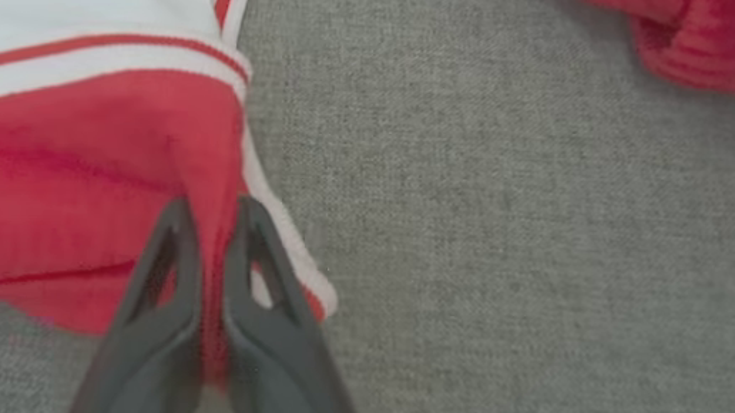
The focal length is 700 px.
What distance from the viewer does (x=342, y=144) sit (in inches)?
5.93

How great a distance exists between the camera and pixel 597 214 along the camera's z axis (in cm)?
15.1

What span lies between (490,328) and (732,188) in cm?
6.2

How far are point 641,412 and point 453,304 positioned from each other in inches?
1.41

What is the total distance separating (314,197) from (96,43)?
0.176ft

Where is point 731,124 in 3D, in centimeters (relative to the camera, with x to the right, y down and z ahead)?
(7.7, -1.8, 16.6)

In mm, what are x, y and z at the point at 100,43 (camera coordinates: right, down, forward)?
(-52, -32, 129)

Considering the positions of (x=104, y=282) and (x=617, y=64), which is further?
(x=617, y=64)

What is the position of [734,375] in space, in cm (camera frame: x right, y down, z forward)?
(6.4, 3.0, 14.1)

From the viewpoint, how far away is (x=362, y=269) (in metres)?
0.139

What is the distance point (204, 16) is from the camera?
0.475ft

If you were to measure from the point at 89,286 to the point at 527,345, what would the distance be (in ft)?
0.265

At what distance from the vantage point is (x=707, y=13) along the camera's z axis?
150 mm

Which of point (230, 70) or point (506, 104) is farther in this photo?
point (506, 104)

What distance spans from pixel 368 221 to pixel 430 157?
0.020 meters

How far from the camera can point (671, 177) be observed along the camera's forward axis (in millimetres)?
158

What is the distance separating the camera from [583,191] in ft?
0.503

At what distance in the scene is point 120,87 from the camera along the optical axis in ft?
0.390

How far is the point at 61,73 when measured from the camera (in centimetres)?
12.4

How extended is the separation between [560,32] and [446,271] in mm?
69
